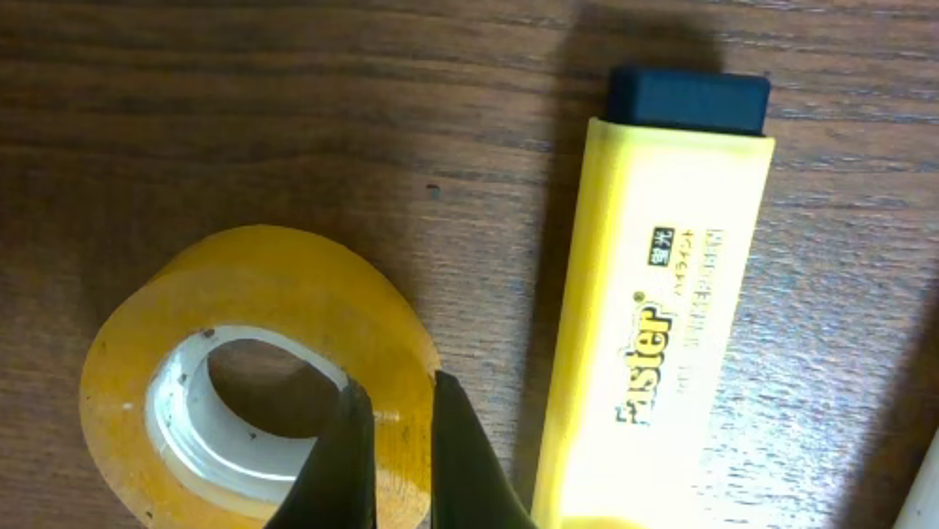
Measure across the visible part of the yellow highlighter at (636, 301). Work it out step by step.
Physical span: about 2.5 cm
Edges: (566, 291), (733, 316)
Apparent span = sqrt((733 - 566)^2 + (316 - 291)^2) = 169 px
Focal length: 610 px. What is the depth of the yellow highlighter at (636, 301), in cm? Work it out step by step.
Distance from the camera = focal length * physical span / apparent span = 610 * 2.5 / 169 = 9.0 cm
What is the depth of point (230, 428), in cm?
11.2
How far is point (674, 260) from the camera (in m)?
0.090
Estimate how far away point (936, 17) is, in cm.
9.4
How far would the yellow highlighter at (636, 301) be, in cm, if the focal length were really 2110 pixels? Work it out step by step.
Distance from the camera = focal length * physical span / apparent span = 2110 * 2.5 / 169 = 31.2 cm
